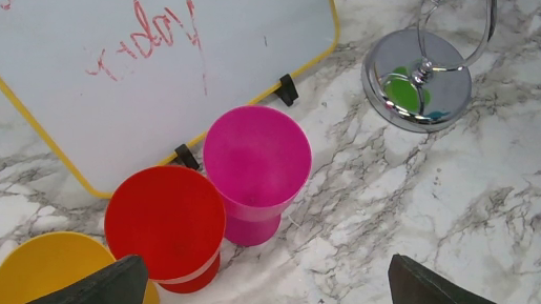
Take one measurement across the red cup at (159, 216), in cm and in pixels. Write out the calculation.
Real size: about 8.5 cm
Opposite edges: (117, 189), (219, 255)
Size in pixels = sqrt((219 - 117)^2 + (255 - 189)^2) = 121 px
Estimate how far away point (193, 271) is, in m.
0.30
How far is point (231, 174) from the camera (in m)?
0.39
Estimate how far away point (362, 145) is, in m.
0.51
